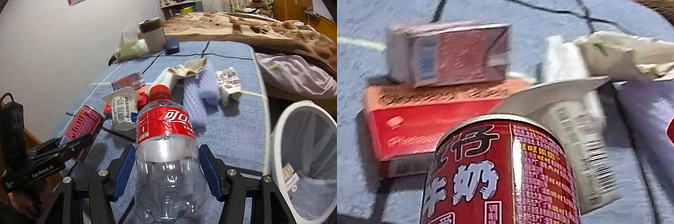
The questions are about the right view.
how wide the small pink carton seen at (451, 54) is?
39 millimetres

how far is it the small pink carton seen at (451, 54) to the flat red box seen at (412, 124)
53 millimetres

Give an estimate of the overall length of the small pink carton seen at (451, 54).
79 millimetres

